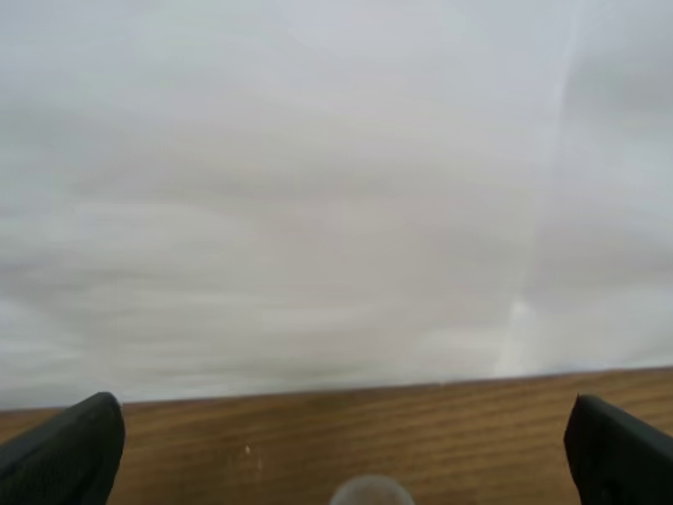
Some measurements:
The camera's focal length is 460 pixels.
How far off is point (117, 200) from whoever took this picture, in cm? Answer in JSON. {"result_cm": 20.6}
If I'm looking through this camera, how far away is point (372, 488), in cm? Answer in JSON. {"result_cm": 22.7}
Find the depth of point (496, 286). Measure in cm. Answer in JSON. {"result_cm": 24.3}
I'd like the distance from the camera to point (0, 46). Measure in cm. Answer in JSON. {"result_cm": 17.0}
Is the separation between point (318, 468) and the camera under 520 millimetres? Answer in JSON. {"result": true}
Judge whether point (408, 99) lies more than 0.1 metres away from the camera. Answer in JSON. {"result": true}
